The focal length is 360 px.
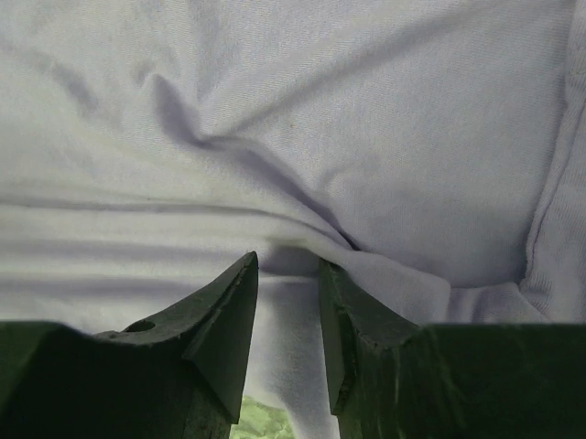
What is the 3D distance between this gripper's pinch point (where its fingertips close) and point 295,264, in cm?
0.9

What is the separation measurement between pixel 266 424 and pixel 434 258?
0.13 m

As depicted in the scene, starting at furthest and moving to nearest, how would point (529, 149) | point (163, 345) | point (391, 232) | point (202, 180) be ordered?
point (202, 180) → point (391, 232) → point (529, 149) → point (163, 345)

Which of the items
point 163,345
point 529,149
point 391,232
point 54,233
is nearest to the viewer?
point 163,345

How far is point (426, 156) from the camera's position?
12.9 centimetres

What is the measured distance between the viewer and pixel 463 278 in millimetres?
138

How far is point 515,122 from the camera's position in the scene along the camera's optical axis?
116 mm

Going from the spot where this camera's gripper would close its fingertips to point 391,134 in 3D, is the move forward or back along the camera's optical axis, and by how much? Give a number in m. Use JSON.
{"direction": "back", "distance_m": 0.019}

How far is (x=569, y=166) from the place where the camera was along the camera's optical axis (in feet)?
0.36

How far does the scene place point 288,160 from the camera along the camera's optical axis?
0.482 feet

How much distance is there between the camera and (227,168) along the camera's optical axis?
6.04 inches

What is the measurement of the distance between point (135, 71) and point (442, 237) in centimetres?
15.3

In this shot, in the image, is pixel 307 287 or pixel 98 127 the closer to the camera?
pixel 307 287

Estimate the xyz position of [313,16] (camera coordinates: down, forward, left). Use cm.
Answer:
(-7.1, 12.6, -0.5)

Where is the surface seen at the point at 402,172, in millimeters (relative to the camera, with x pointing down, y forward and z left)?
(-17, 133, -38)

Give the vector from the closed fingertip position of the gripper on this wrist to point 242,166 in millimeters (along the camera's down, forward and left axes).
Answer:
(-40, 4, 19)

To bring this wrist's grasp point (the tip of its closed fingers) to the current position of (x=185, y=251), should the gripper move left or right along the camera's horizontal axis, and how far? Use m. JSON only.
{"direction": "left", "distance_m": 0.051}

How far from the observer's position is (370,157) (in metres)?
0.14

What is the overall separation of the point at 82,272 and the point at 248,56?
0.520 ft

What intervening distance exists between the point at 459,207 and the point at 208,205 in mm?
107

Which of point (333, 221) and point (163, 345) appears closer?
point (163, 345)

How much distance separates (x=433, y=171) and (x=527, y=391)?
0.354 feet

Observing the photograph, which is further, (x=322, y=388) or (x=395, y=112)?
(x=322, y=388)

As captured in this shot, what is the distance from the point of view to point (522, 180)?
12.1 centimetres

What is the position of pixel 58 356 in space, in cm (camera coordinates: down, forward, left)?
(1.4, 3.6, 2.4)

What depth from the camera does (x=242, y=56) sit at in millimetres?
144

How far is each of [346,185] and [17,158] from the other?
19.1 cm
